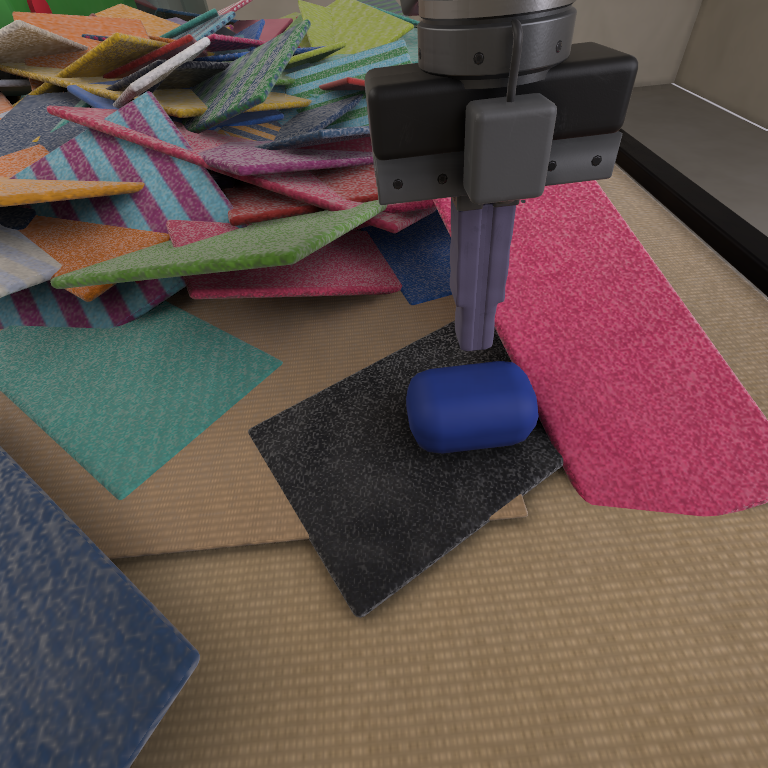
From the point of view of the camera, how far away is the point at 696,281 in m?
0.453

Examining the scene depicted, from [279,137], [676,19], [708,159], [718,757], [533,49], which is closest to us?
[533,49]

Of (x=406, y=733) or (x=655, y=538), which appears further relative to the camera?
(x=655, y=538)

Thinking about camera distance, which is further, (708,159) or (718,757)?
(708,159)

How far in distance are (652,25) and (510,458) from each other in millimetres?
4102

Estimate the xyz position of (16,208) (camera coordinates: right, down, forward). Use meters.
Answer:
(-0.428, -0.205, 0.512)

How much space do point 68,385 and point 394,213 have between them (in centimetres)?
36.3

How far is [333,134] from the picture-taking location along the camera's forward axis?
1.700ft

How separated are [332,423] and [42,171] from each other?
0.498 metres

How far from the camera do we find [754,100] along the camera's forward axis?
2.638 m

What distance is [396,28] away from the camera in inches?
39.62

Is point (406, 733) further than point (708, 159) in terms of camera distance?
No

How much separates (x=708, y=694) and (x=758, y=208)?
250.2cm

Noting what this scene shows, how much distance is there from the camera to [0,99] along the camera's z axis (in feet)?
2.387

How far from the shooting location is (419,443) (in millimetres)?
308

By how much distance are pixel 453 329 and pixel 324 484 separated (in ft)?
0.633

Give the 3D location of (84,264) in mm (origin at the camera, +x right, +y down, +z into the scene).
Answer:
(-308, -123, 451)

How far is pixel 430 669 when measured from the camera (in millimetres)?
239

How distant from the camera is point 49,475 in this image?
334 millimetres

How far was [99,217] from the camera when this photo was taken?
49.4 cm

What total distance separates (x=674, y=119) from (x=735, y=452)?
11.239 ft

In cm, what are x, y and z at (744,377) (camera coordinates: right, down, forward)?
(29.7, -0.5, 36.2)

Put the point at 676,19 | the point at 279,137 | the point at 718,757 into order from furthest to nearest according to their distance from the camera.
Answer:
the point at 676,19
the point at 279,137
the point at 718,757
